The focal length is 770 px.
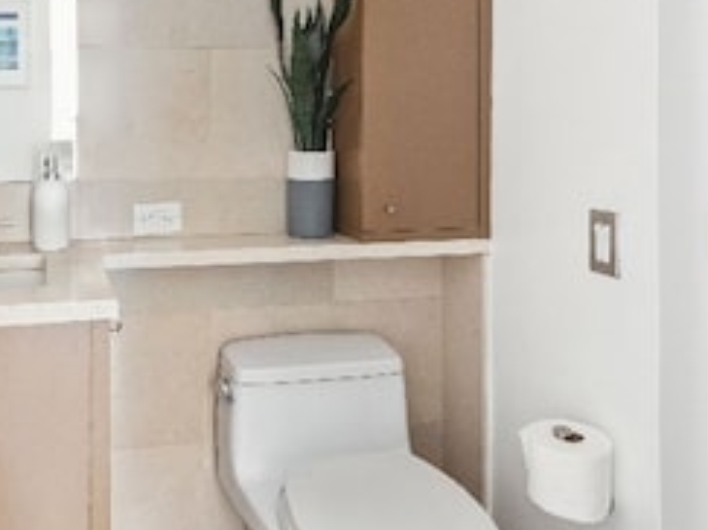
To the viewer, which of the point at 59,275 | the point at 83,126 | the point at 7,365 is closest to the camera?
the point at 7,365

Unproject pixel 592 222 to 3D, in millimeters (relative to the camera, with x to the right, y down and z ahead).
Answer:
(443, -98, 1679)

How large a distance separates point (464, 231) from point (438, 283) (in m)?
0.23

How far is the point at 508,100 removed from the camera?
6.28 ft

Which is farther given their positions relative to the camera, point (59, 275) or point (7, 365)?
point (59, 275)

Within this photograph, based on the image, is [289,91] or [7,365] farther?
[289,91]

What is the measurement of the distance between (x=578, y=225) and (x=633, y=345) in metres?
0.26

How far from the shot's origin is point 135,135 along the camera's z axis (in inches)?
71.4

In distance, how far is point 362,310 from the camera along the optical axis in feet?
6.89

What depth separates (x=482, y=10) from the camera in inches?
75.9

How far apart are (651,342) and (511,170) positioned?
1.76 feet

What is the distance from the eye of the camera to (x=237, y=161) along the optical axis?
1.93 metres

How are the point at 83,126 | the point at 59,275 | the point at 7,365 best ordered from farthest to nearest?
the point at 83,126 → the point at 59,275 → the point at 7,365

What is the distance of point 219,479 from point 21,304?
2.74ft

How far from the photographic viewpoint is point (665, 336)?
1555 millimetres

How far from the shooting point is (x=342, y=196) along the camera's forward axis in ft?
6.50

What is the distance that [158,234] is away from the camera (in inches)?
73.6

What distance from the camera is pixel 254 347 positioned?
1.84 meters

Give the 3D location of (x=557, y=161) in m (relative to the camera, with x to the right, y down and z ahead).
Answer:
(0.41, -0.23, 1.76)

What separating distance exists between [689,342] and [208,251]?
0.93 meters

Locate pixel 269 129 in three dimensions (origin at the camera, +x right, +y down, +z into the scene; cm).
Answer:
(-22, -35, 195)

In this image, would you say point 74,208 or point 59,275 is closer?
point 59,275

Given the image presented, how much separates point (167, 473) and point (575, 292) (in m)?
1.02
